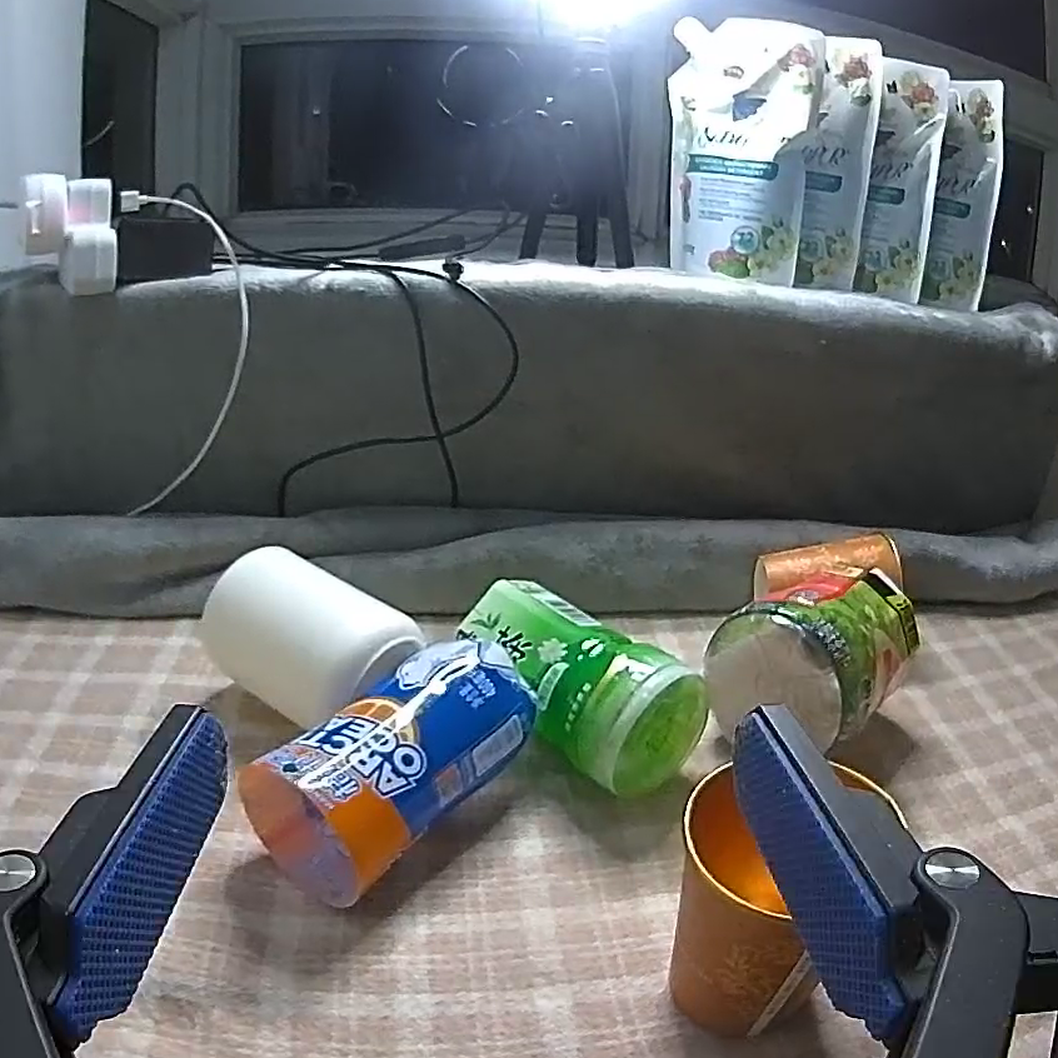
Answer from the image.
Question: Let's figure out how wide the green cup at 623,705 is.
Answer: Around 57 mm, I'd say.

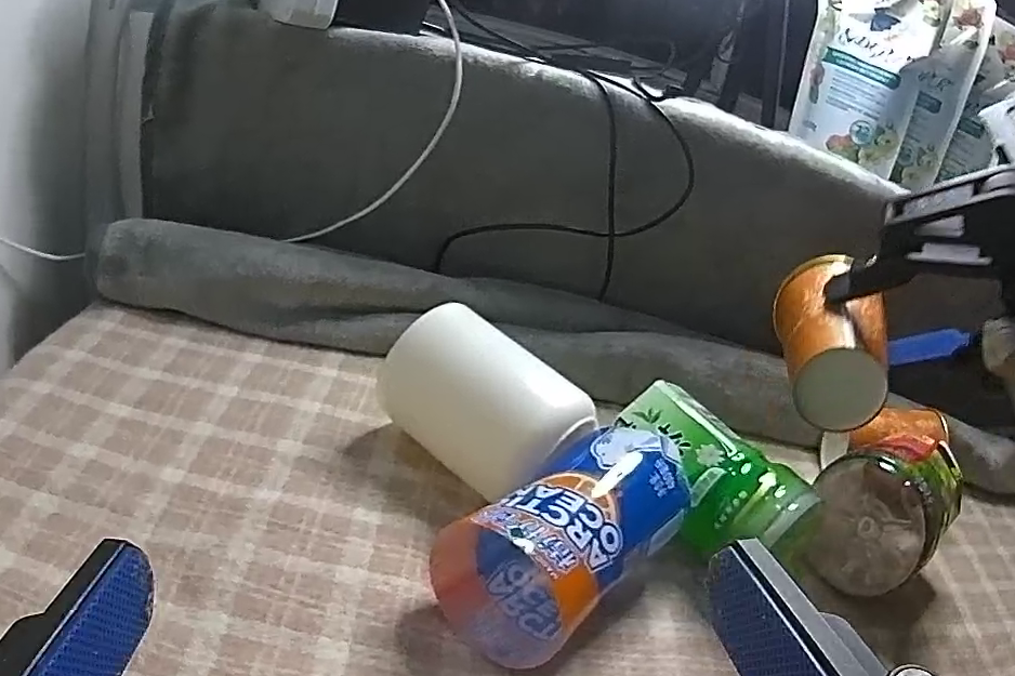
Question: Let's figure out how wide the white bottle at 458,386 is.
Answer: Around 67 mm, I'd say.

